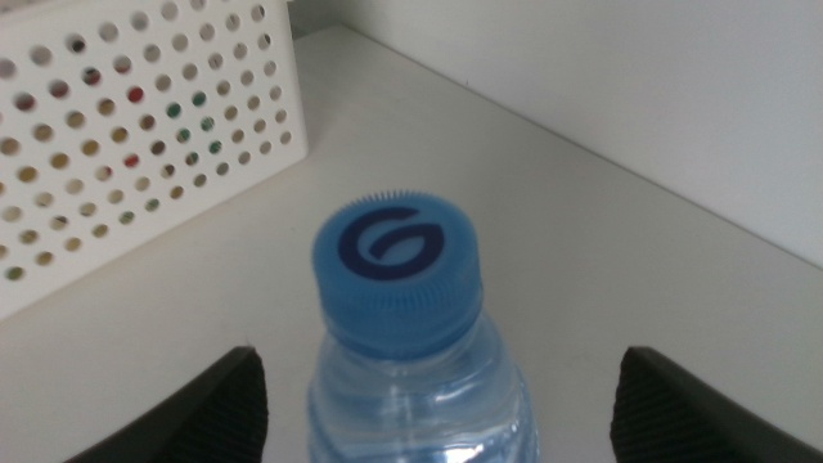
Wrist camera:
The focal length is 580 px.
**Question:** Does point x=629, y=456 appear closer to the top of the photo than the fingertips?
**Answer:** no

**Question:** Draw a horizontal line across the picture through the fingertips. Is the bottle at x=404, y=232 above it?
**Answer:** yes

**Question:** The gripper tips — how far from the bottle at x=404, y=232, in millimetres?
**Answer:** about 241 mm

